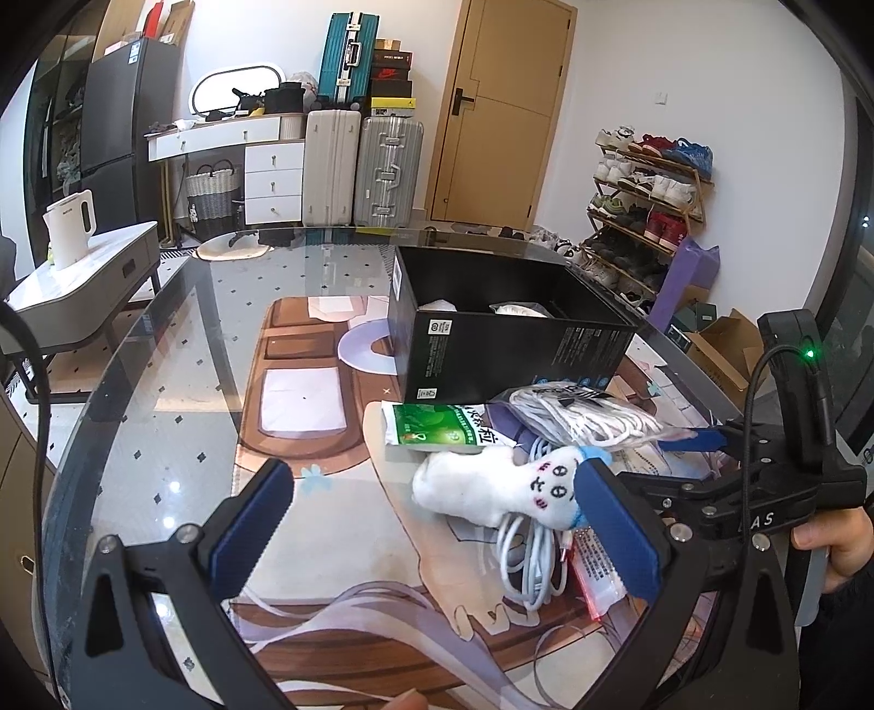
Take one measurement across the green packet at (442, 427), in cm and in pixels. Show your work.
True span ~ 5.9 cm
Edge pixels: (386, 425), (495, 430)
Span in pixels = sqrt((495 - 386)**2 + (430 - 425)**2) = 109 px
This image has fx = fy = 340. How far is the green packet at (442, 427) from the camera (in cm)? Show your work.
Depth = focal length * true span / span in pixels = 340 * 5.9 / 109 = 18.4 cm
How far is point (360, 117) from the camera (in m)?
1.448
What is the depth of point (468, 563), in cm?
14.7
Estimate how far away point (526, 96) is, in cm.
188.1
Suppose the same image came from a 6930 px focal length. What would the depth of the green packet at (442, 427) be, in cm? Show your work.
Depth = focal length * true span / span in pixels = 6930 * 5.9 / 109 = 375.1 cm
